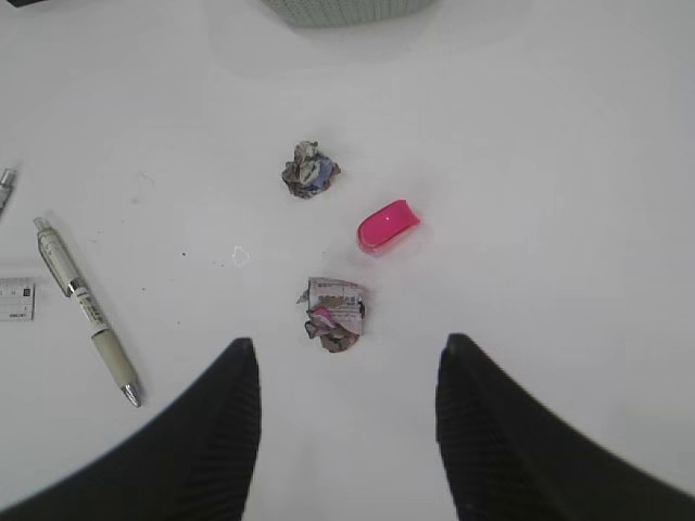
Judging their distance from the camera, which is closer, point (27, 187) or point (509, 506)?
point (509, 506)

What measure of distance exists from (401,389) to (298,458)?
0.255 feet

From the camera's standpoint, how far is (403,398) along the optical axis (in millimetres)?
331

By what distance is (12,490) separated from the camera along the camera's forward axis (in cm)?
35.6

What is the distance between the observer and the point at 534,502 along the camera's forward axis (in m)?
0.066

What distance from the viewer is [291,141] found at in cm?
36.5

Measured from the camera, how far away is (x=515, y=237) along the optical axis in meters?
0.336

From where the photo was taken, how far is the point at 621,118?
33.8cm

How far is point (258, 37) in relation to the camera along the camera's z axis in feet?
1.241

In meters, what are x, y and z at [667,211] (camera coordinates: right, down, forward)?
(0.193, -0.018, 0.327)

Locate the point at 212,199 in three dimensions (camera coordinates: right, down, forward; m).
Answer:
(-0.094, -0.029, 0.366)

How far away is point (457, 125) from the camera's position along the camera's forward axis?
0.351m

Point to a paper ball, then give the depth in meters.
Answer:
(335, 314), 0.315 meters

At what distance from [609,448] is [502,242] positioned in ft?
0.440

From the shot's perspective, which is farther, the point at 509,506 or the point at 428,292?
the point at 428,292

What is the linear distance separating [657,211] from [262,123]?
259mm

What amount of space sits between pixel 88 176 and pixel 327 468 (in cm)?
25.8

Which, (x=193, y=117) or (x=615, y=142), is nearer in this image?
(x=615, y=142)

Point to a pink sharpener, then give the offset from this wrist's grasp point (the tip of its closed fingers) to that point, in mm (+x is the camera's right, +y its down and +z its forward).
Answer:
[388, 226], offset (24, -34, 192)
